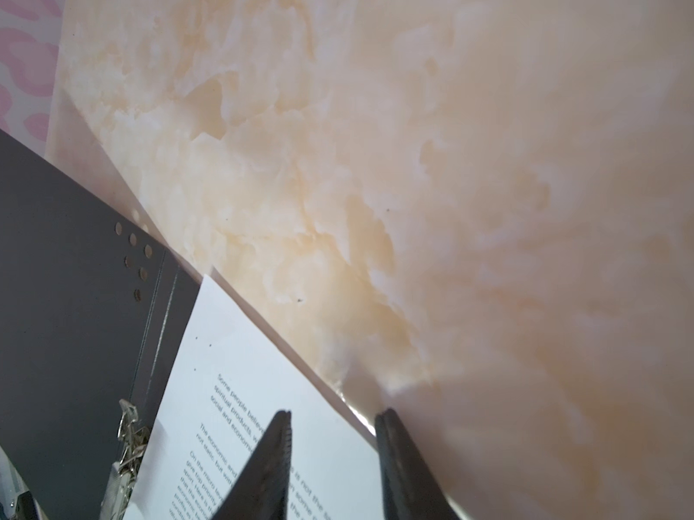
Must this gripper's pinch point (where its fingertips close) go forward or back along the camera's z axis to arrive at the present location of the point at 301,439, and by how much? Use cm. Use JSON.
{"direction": "forward", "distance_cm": 2.1}

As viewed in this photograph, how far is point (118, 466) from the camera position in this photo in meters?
0.154

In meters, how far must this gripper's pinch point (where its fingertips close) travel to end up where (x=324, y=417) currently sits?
0.017

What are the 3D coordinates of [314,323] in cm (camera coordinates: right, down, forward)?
(-1.3, 2.3, 11.3)

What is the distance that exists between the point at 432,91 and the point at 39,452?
0.403 metres

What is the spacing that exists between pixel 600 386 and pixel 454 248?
0.044 m

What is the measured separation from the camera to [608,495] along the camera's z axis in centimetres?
7.0

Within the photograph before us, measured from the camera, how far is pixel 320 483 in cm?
11.1

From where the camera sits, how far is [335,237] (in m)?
0.107

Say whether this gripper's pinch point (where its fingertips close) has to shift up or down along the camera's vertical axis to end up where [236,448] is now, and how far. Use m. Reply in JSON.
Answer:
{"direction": "down", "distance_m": 0.033}

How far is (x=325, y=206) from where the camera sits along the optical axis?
0.110 metres

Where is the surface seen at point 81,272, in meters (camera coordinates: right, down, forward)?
(-0.191, 0.008, 0.201)

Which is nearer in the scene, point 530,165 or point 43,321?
point 530,165

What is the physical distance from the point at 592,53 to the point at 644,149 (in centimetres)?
2.4

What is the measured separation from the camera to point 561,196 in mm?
74

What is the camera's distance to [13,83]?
31.2 cm

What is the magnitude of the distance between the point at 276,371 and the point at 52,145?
0.345 m

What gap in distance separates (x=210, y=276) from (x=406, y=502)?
12.5 centimetres

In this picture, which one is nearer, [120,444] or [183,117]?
[183,117]

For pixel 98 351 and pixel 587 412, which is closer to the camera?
pixel 587 412

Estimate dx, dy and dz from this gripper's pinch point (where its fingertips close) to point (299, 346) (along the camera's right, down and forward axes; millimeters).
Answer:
(-14, -18, 23)

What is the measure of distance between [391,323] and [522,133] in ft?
0.203

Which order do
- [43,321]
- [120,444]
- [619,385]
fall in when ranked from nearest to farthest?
[619,385] → [120,444] → [43,321]

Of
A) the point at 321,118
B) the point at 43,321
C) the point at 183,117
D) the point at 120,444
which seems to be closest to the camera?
the point at 321,118

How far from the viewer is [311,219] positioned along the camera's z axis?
113 mm

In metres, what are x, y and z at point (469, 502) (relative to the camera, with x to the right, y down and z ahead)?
(0.035, 0.065, 0.086)

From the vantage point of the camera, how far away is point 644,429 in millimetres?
67
